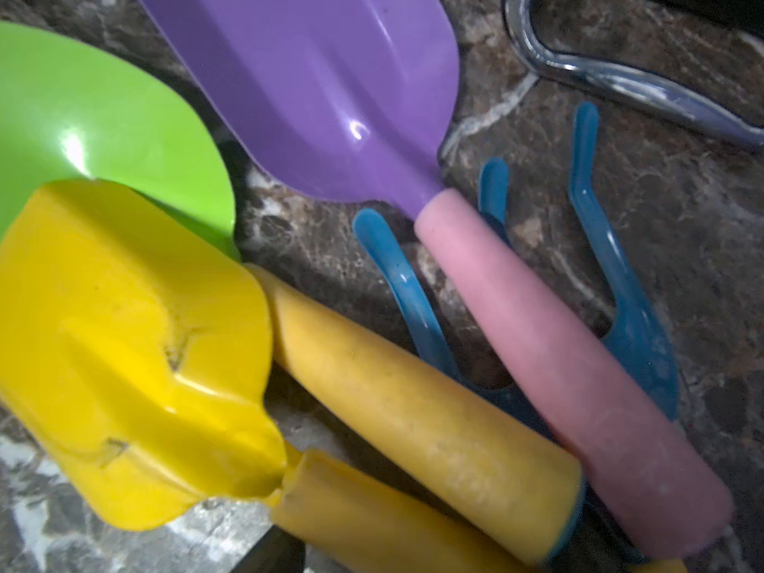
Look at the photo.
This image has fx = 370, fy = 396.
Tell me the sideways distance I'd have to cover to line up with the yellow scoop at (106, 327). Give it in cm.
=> About 7.5 centimeters left.
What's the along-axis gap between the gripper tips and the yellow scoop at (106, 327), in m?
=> 0.014 meters more.
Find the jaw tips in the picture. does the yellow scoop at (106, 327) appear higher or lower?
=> The yellow scoop at (106, 327) is higher in the picture.
